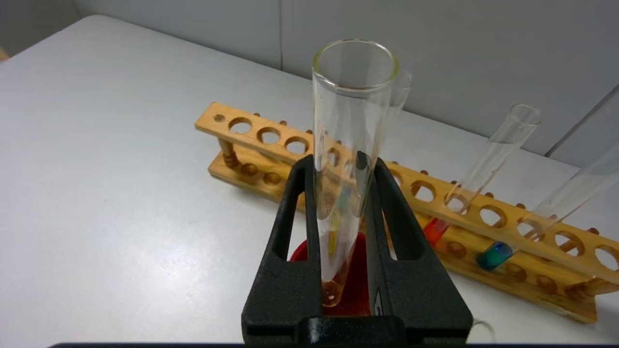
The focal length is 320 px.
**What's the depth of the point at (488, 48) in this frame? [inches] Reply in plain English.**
14.0 inches.

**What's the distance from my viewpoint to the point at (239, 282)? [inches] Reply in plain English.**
The point at (239, 282) sits about 11.7 inches away.

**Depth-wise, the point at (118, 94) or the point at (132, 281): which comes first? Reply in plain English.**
The closer one is the point at (132, 281).

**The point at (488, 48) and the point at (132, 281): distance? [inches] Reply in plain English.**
Straight line: 17.6 inches.

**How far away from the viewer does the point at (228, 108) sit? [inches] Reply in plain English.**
Around 12.2 inches.

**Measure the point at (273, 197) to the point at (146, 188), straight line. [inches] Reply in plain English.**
Straight line: 5.7 inches.

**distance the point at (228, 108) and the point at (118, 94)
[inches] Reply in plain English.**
About 9.4 inches, straight-line.

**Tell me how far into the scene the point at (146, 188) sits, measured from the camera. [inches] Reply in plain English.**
Approximately 13.9 inches.

